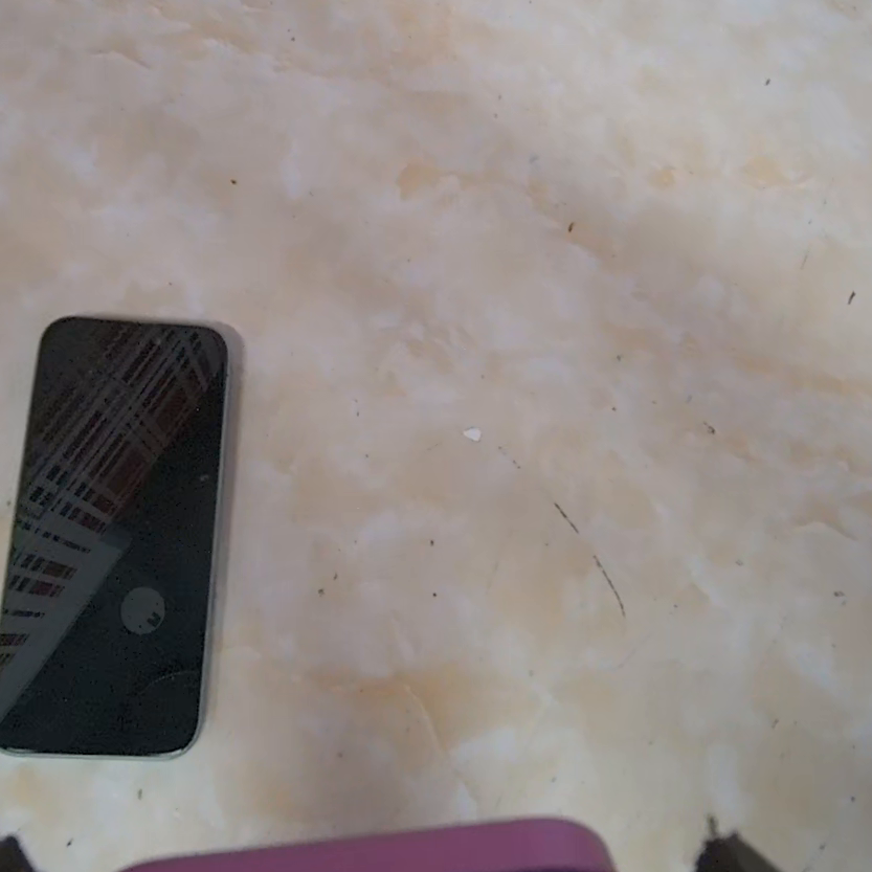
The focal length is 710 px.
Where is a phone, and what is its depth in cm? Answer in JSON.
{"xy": [103, 642], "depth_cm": 24.3}
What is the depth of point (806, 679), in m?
0.270
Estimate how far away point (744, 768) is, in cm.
26.0
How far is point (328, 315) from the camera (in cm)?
29.0
